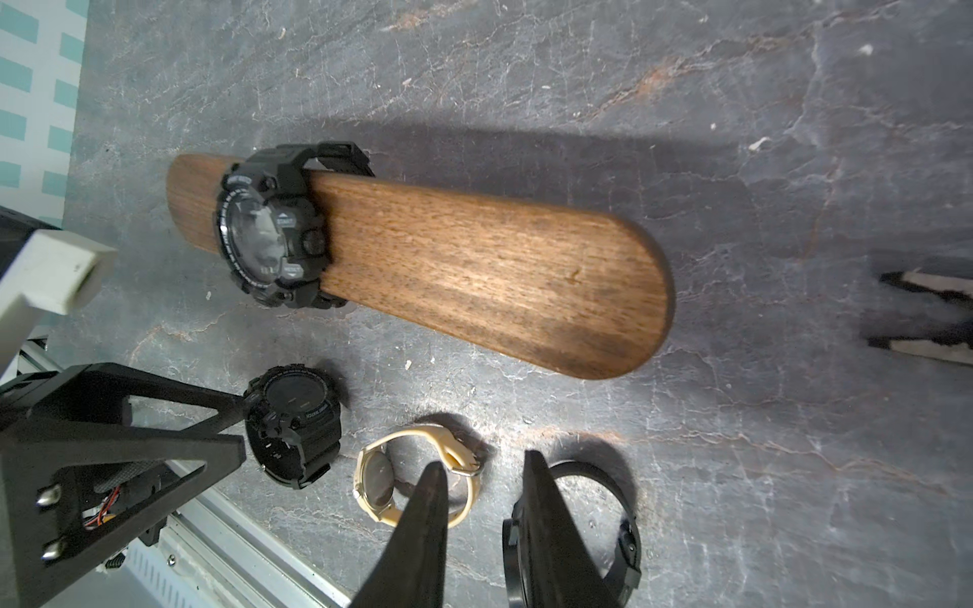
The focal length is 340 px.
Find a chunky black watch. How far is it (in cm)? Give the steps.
Position in the image: (268, 222)
Endpoints: (269, 305), (304, 144)
Apparent span = √((304 - 269)² + (305 - 144)²) = 165 px
Physical span ≈ 6.7 cm
Distance = focal length · physical span / apparent span = 340 · 6.7 / 165 = 13.8 cm
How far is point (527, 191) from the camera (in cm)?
19.8
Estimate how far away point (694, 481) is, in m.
0.161
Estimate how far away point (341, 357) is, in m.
0.251
